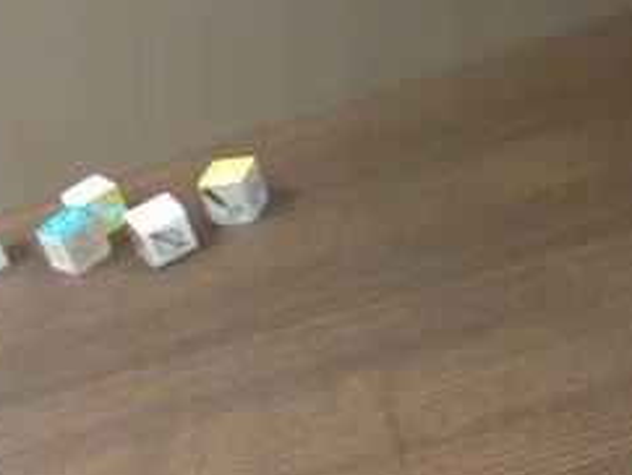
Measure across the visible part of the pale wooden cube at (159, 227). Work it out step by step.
Actual size ≈ 3.9 cm
Endpoints: (146, 201), (175, 259)
Size in the image = √((175 - 146)² + (259 - 201)²) = 65 px
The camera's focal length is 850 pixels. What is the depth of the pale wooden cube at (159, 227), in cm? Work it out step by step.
Distance from the camera = focal length × actual size / size in the image = 850 × 3.9 / 65 = 51.0 cm
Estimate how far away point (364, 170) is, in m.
0.538
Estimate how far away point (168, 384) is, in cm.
41.1
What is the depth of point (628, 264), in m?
0.386
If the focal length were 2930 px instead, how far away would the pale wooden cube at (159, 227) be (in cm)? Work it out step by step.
Distance from the camera = focal length × actual size / size in the image = 2930 × 3.9 / 65 = 175.8 cm
